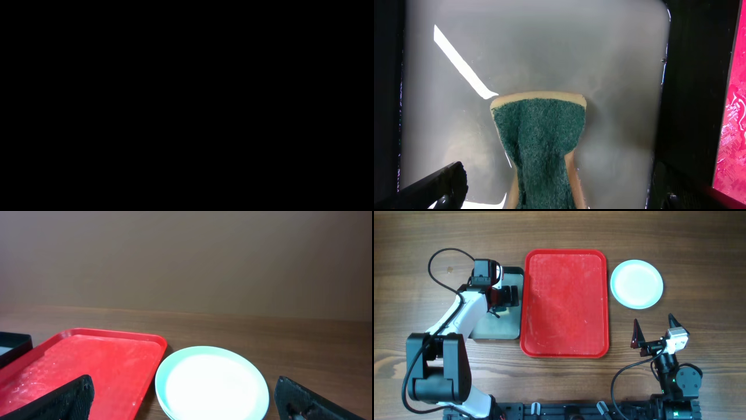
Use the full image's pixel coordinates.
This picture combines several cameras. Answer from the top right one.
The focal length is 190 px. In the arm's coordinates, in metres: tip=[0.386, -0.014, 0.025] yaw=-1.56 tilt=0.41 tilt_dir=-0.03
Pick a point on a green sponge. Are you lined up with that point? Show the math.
Green sponge: pixel (542, 139)
Going straight down, the gripper lands at: (558, 163)
Error right in the picture ≈ -0.009 m
Error up in the picture ≈ 0.014 m
Picture right, in the arm's axes = (cos(yaw), sin(yaw)) = (cos(-1.56), sin(-1.56)) = (0.011, -1.000)
Picture up, in the arm's axes = (-sin(yaw), cos(yaw)) = (1.000, 0.011)
Move = error right * picture right + error up * picture up = -0.009 * (0.011, -1.000) + 0.014 * (1.000, 0.011) = (0.014, 0.009) m
Target = tip + move = (0.386, -0.014) + (0.014, 0.009) = (0.400, -0.005) m
Length of the move = sqrt(0.014^2 + 0.009^2) = 0.017 m
Lined up (within 0.02 m)? 0.017 < 0.02, so yes
